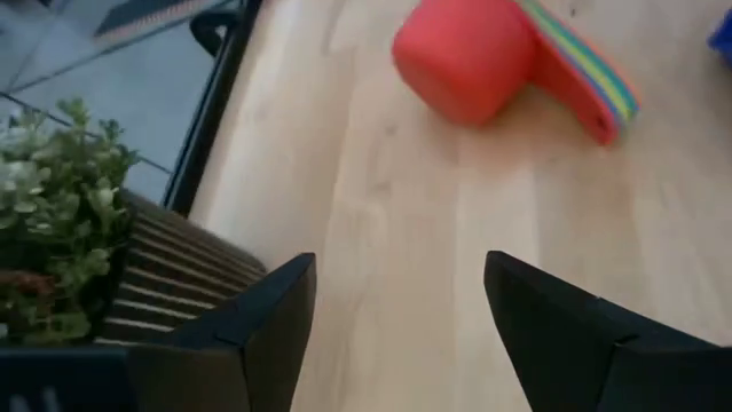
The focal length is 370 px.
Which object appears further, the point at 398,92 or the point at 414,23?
the point at 398,92

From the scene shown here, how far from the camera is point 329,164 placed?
11.96 inches

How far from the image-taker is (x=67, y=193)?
5.70 inches

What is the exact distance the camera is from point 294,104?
358 mm

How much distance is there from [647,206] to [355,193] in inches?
7.00

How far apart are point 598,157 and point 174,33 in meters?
3.10

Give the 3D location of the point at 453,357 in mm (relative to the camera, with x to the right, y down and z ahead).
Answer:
(47, 82, 199)

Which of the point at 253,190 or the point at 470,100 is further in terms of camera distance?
the point at 253,190

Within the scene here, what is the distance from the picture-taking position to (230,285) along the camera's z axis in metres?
0.23

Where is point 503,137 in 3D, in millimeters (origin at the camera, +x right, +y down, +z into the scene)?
(91, -45, 244)

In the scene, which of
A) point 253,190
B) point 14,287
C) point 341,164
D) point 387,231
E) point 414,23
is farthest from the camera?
point 253,190

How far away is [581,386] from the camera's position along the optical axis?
66mm

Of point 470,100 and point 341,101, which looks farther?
point 341,101

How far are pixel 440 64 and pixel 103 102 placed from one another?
10.428 feet

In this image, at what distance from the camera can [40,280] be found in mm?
133

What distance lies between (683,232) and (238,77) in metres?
0.42

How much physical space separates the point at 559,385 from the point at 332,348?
0.18 meters

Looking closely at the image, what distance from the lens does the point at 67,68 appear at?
3.35 metres

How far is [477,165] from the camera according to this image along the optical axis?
0.800 ft

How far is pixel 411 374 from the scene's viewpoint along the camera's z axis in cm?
20.5

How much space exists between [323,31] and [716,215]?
35.7cm

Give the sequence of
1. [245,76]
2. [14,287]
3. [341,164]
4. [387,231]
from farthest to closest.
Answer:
1. [245,76]
2. [341,164]
3. [387,231]
4. [14,287]

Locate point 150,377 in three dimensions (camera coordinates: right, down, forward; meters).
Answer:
(-0.023, 0.018, 0.039)
